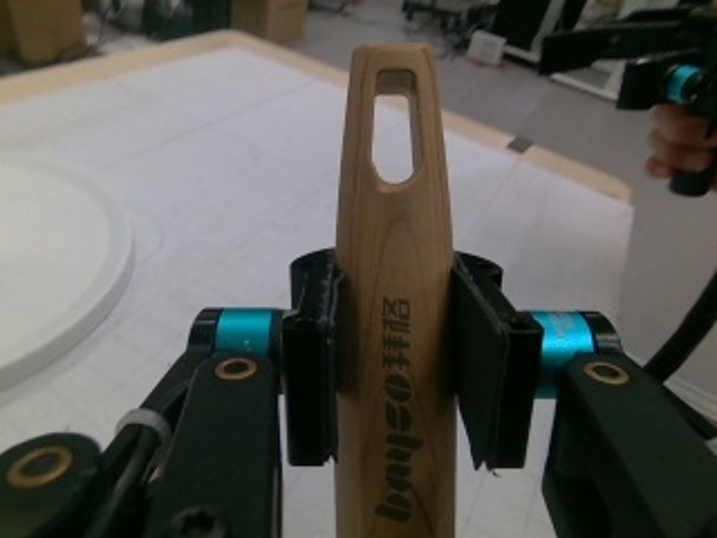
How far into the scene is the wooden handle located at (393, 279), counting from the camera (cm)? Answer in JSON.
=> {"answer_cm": 7.8}
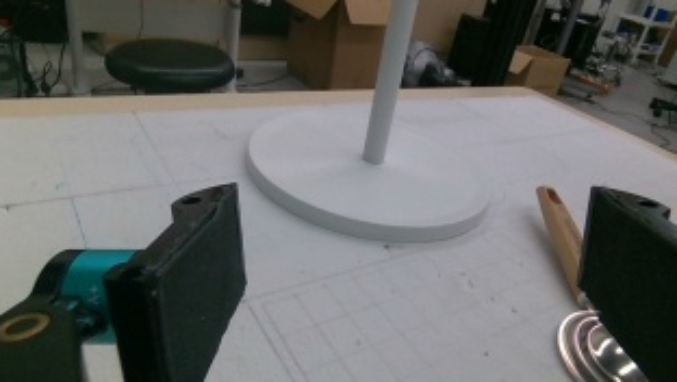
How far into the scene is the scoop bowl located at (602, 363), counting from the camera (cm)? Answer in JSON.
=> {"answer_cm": 24.1}
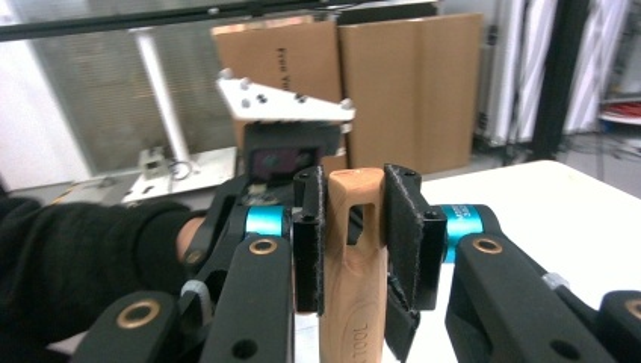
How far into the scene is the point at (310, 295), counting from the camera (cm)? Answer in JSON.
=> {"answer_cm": 8.1}
